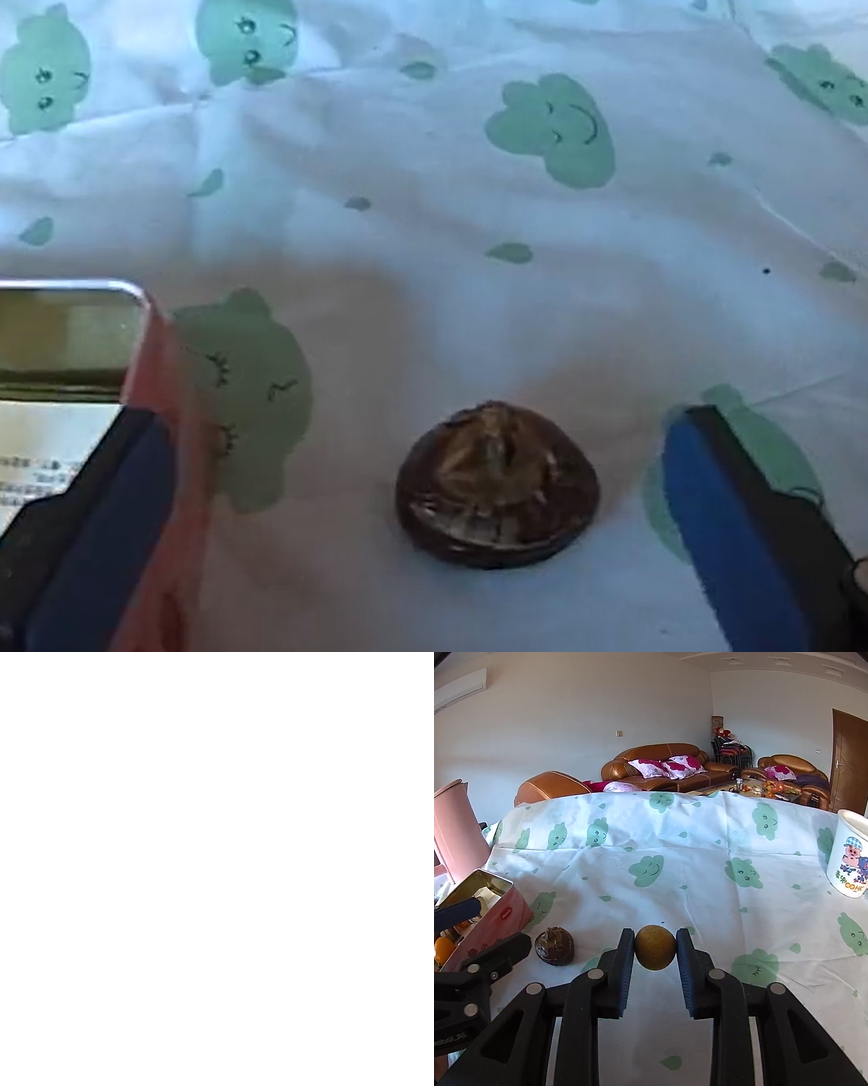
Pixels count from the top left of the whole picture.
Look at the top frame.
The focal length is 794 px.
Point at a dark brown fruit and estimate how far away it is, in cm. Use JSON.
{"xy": [497, 484], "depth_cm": 15.3}
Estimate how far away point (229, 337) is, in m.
0.21
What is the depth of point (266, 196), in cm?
25.1
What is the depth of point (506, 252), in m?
0.23
